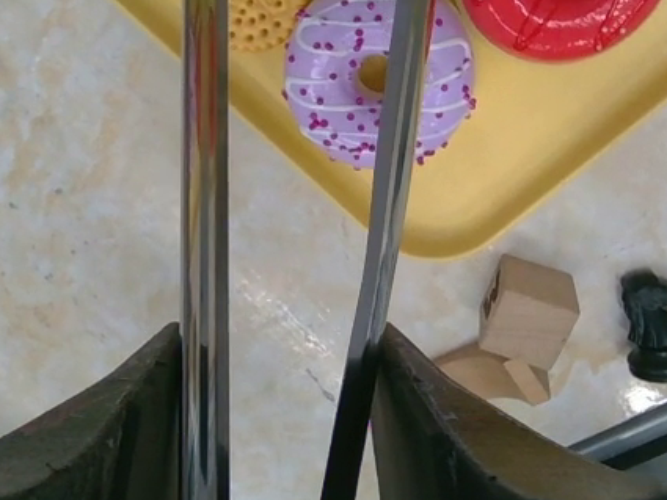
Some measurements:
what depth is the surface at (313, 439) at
Somewhere near 35.7 centimetres.
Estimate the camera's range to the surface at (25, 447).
About 7.8 centimetres.
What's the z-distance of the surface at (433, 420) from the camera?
That's 9.0 centimetres.
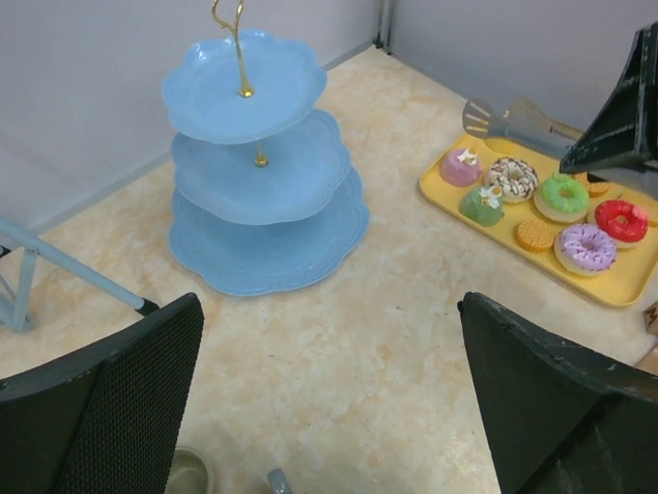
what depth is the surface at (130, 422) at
Somewhere near 9.5 centimetres.
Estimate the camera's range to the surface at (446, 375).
About 48.2 centimetres.
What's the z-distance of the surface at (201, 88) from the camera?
That's 43.1 centimetres.
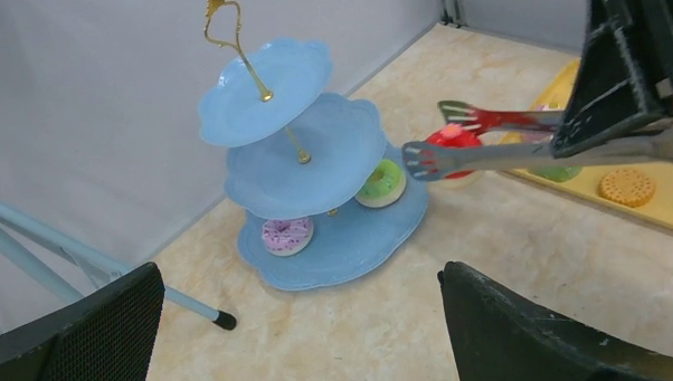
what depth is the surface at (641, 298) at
Somewhere near 45.1 centimetres.
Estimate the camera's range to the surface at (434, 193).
About 61.6 centimetres.
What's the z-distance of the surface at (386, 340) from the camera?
That's 50.2 centimetres.
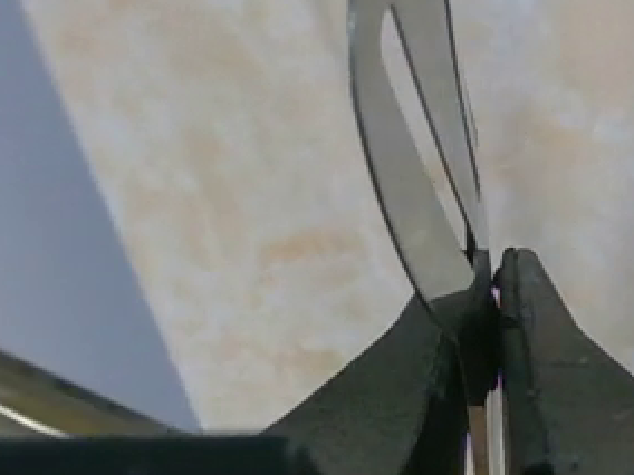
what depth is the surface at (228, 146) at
Somewhere near 41.4 centimetres.
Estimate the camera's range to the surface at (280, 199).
About 40.0 centimetres.
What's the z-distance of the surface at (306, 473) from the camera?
That's 3.8 centimetres.
